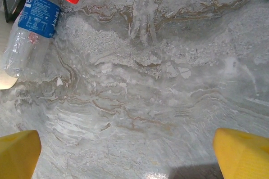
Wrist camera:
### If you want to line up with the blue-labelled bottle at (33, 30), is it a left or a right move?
left

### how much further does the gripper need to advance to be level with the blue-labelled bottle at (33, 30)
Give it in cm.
26.8

